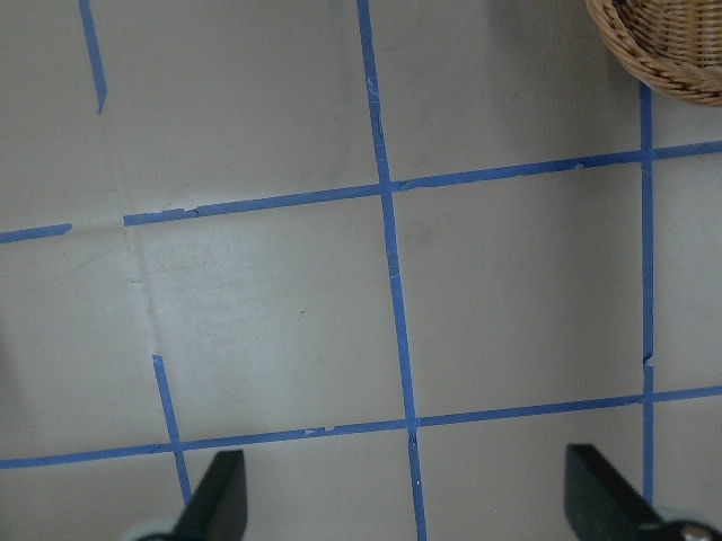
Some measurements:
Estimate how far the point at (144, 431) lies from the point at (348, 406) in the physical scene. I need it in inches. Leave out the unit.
8
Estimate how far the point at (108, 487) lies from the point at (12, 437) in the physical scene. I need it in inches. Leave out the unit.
4
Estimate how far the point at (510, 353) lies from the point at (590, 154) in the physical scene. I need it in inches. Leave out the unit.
8
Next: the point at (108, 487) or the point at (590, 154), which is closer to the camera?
point at (590, 154)
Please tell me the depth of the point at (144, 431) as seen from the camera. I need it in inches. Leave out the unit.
21
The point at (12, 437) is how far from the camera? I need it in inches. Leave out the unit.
22
